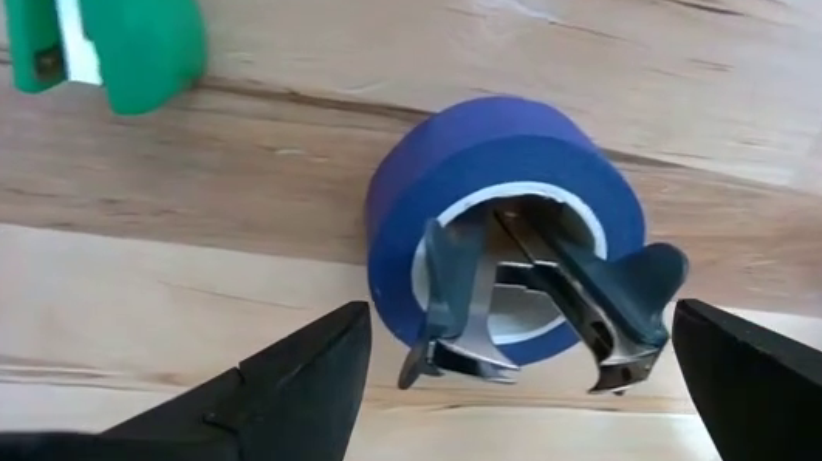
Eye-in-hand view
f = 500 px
Along the gripper's own axes, the blue tape roll is offset from the fingertips by 0.3 inches to the left, 1.5 inches up and 0.1 inches forward.
Along the gripper's own axes, the small green stapler is offset from the fingertips by 2.8 inches to the left, 2.3 inches up and 0.4 inches back.
